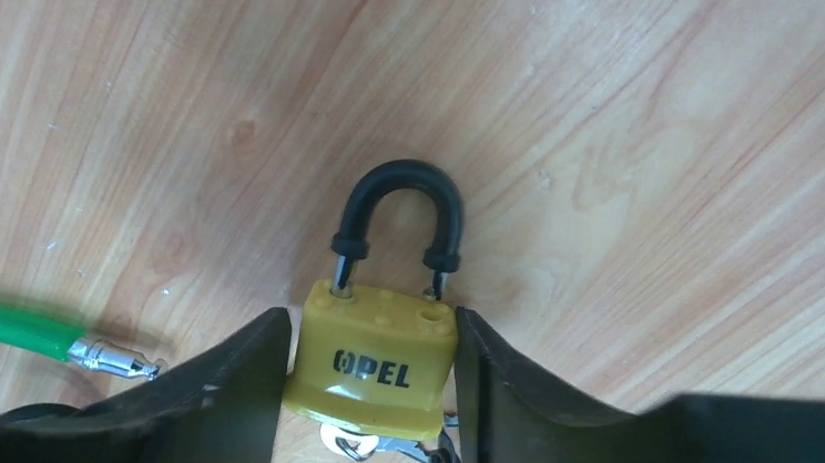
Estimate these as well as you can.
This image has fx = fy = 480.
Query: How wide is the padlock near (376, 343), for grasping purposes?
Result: Close to 4.0 cm.
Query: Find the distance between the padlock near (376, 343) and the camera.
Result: Close to 12.6 cm.
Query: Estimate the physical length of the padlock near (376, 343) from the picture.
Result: It comes to about 7.5 cm.
